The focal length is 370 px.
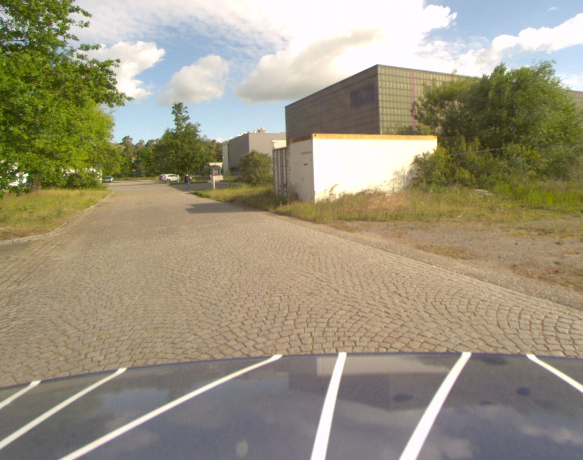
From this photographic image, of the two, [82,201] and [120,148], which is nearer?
[82,201]

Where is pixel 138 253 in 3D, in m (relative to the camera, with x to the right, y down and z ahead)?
(-3.22, 0.43, 8.74)

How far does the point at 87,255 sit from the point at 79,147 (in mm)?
23350

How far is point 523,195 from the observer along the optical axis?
40.1 feet

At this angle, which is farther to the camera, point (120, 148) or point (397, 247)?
point (120, 148)

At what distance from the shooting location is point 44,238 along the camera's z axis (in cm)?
1144

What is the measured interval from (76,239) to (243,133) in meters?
70.7

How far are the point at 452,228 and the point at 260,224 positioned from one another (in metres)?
5.62

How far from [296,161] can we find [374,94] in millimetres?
19308

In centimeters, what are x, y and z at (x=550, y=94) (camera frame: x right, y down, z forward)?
(1244, -637, 1530)

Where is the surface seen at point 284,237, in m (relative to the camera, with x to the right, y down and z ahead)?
(-0.10, 0.16, 9.22)

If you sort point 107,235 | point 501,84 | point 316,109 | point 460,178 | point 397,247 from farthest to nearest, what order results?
point 316,109 → point 501,84 → point 460,178 → point 107,235 → point 397,247

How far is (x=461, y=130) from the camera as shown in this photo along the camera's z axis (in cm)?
1991

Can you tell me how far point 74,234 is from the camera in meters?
12.8

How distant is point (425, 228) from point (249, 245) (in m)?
4.30

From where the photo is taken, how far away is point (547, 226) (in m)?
8.27

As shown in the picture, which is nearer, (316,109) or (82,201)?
(82,201)

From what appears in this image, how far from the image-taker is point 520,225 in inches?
316

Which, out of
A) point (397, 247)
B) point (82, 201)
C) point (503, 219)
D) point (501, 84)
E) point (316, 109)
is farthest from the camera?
point (316, 109)

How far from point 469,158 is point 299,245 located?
11.1 meters

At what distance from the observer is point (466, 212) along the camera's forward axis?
10578 millimetres

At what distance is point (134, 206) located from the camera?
21.7 meters

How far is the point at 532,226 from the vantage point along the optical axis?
27.2ft
